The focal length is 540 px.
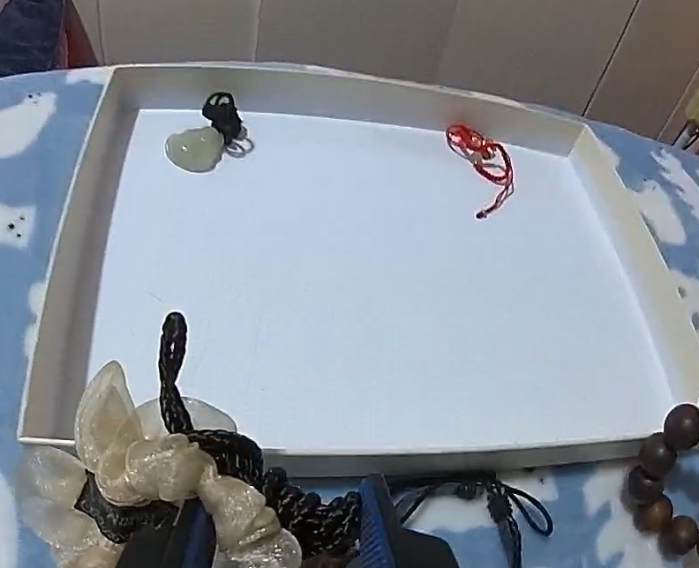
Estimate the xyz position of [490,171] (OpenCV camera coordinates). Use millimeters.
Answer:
(96, -77, 357)

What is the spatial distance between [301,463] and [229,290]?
0.098 m

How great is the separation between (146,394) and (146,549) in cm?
14.2

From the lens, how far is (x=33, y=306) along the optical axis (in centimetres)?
22.1

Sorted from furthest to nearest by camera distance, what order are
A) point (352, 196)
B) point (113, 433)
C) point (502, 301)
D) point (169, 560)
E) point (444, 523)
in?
point (352, 196) → point (502, 301) → point (444, 523) → point (113, 433) → point (169, 560)

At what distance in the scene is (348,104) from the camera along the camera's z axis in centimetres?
34.4

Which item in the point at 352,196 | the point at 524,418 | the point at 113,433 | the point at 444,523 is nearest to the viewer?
the point at 113,433

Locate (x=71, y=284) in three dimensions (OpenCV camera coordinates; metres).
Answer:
(-0.122, -0.002, 0.219)

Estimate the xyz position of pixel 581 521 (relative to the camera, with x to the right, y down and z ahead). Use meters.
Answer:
(0.112, 0.107, 0.222)

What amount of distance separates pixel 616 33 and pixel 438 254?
1133 mm

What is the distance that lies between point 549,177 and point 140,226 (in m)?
0.277

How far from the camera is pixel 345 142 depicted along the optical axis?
0.339 meters

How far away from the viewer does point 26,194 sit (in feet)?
0.853

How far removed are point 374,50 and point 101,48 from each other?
22.30 inches

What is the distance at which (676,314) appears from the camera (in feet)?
0.934

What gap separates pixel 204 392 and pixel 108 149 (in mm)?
159

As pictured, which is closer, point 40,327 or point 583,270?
point 40,327

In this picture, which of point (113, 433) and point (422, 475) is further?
point (422, 475)

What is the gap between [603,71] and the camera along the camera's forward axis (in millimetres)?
1165

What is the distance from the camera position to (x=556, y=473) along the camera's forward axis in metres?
0.235

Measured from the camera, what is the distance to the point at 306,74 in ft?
1.060

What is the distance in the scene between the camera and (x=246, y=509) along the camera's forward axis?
97 mm
